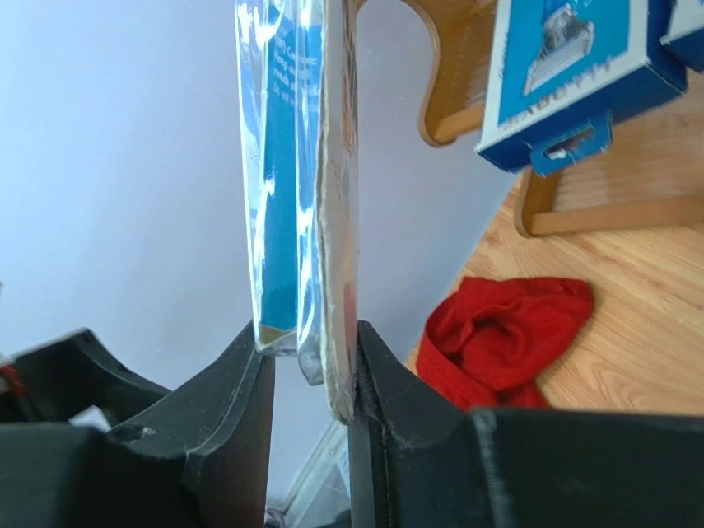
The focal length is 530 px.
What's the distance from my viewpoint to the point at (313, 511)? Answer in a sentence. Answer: The z-distance from the camera to the point at (313, 511) is 74.4 cm.
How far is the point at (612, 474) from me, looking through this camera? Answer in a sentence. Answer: The range from the camera to the point at (612, 474) is 3.3 cm.
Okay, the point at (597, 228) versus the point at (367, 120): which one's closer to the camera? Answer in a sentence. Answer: The point at (597, 228) and the point at (367, 120) differ in depth, and the closer of them is the point at (597, 228).
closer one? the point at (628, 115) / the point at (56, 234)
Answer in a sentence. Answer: Of the point at (628, 115) and the point at (56, 234), the shallower in depth is the point at (628, 115).
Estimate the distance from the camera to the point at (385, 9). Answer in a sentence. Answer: The depth at the point at (385, 9) is 56.5 cm.
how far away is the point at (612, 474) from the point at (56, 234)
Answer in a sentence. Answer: Going straight from the point at (56, 234) to the point at (612, 474) covers 62.9 cm.
